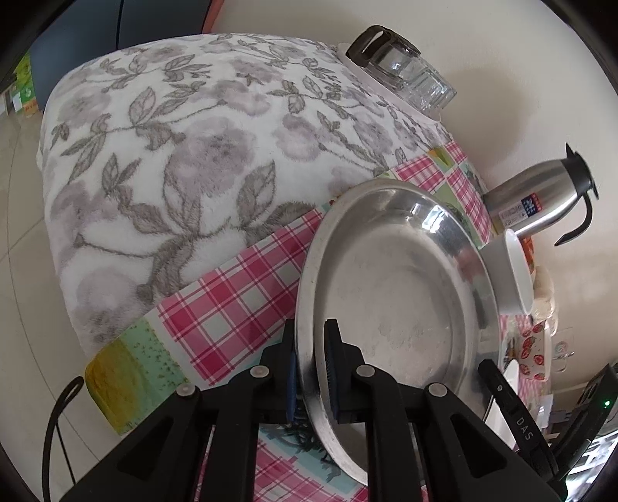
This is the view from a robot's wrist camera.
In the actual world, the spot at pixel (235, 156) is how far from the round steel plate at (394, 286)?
15.0 centimetres
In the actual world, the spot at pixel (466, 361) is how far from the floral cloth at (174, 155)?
30.6 centimetres
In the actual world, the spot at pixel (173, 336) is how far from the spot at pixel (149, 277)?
3.4 centimetres
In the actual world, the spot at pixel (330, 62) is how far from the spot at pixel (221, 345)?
44.0 centimetres
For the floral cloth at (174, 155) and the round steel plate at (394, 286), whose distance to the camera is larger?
The round steel plate
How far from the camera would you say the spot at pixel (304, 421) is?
10.8 centimetres
